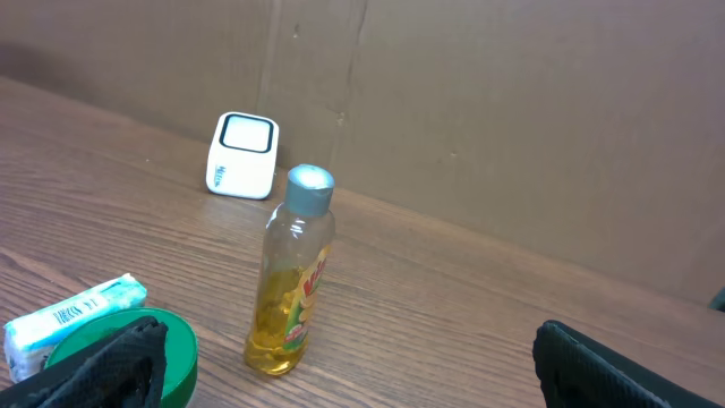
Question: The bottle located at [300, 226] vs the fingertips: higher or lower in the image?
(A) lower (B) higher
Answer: B

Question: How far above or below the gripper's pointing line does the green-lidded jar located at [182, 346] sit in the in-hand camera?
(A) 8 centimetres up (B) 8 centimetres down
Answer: B

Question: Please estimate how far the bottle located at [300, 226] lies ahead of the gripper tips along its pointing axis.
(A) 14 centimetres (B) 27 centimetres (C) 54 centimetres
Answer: A

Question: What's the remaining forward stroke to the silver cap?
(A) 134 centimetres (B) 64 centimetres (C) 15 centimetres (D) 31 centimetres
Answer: C

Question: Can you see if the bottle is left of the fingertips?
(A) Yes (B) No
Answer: A

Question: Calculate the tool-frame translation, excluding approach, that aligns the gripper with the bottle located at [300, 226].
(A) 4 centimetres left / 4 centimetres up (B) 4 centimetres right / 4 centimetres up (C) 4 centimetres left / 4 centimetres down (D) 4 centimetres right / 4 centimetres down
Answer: C

